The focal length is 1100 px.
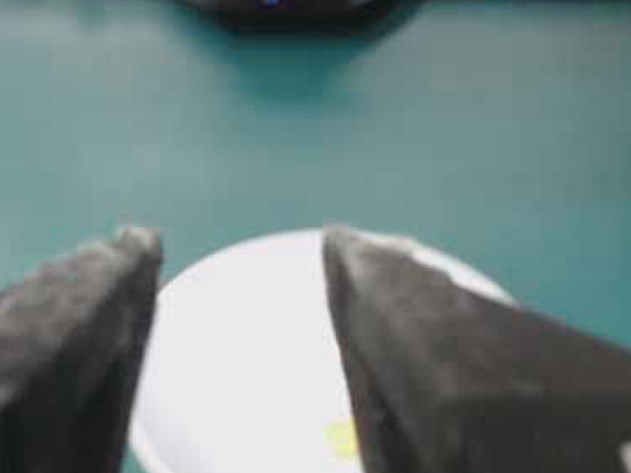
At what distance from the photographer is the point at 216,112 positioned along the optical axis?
629 millimetres

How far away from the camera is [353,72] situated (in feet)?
2.195

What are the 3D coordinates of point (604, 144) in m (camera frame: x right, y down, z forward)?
(0.161, -0.051, 0.623)

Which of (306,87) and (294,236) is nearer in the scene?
(294,236)

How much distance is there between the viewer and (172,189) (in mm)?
571

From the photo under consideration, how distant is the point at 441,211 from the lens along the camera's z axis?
567 millimetres

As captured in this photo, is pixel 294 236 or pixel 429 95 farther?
pixel 429 95

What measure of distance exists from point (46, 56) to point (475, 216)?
0.935ft

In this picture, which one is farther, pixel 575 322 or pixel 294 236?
pixel 575 322

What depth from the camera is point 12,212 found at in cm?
55.0

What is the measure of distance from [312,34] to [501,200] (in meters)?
0.193

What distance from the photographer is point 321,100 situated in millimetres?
642

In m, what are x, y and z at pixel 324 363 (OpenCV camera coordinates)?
(0.004, 0.052, 0.450)

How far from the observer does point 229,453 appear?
1.347 feet

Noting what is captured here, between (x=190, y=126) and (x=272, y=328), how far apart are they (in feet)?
0.663

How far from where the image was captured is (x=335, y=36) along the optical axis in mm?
701

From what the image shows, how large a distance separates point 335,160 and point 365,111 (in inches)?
2.10

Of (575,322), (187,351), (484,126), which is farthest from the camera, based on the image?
(484,126)

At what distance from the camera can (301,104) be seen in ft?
2.099

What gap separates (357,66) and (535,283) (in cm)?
20.9

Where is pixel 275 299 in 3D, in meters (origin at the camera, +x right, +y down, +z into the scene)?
(-0.016, 0.026, 0.450)

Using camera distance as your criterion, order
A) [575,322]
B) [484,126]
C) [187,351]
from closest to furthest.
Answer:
[187,351] → [575,322] → [484,126]

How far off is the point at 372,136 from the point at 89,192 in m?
0.161
